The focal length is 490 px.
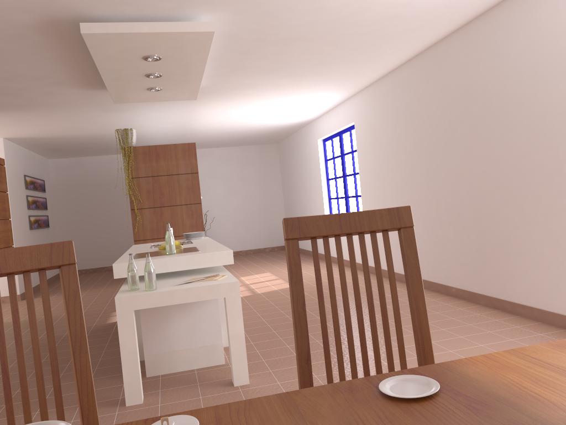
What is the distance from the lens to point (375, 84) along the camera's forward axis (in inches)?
243

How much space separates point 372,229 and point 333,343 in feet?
8.69

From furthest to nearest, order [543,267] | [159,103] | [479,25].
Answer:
[159,103] → [479,25] → [543,267]

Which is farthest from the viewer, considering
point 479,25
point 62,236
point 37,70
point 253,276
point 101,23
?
point 62,236

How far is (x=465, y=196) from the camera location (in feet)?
14.9

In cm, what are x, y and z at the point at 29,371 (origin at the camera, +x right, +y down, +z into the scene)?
(-196, 122, 378)

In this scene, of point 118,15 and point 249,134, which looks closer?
point 118,15

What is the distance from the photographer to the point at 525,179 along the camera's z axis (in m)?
3.78

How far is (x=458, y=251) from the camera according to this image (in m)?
4.76

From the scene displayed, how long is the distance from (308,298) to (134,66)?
3.03m

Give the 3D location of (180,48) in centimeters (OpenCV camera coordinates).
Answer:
(-79, -126, 378)

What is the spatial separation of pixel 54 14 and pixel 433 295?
4171 mm

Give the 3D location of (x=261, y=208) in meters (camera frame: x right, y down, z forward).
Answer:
(-0.50, -0.10, 11.43)

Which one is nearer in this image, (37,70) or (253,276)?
(37,70)

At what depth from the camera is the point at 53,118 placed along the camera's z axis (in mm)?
6458

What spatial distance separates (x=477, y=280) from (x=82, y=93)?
14.7 feet

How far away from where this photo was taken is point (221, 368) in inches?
133

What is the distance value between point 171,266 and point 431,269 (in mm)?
3042

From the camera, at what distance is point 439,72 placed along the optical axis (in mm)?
4764

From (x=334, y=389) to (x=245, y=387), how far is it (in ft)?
7.29

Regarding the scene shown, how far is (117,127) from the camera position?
7.48 meters

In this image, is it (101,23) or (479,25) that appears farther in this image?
(479,25)

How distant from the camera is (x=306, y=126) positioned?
9.19m
